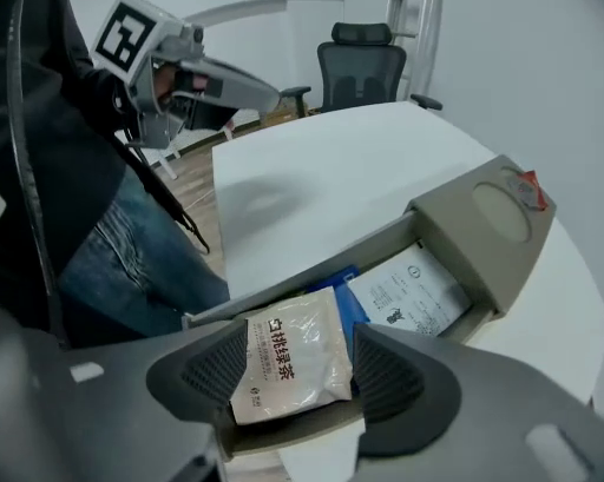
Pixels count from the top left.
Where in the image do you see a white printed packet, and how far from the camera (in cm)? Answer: column 411, row 292, 14.5cm
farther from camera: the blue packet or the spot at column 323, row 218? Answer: the spot at column 323, row 218
